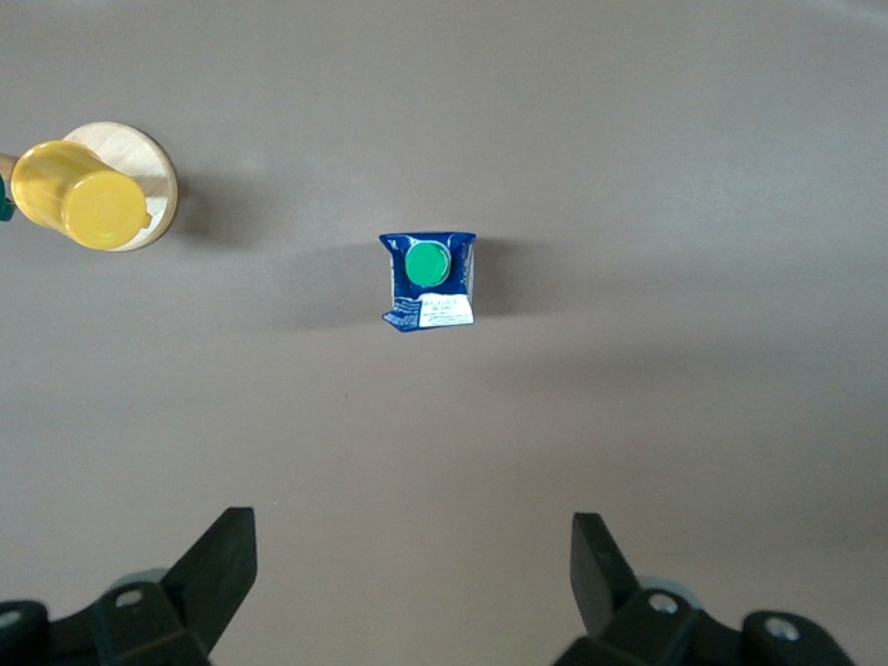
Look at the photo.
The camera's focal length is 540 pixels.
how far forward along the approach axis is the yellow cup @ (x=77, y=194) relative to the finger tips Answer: 25.5 centimetres
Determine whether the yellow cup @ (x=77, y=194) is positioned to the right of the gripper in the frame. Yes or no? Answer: No
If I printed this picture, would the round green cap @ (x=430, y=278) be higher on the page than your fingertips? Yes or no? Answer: Yes
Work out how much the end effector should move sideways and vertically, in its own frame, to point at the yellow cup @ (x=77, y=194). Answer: 27.3 centimetres to the left and 15.0 centimetres up
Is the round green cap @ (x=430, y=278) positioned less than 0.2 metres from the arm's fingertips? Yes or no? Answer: No
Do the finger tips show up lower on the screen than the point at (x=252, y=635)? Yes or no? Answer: No
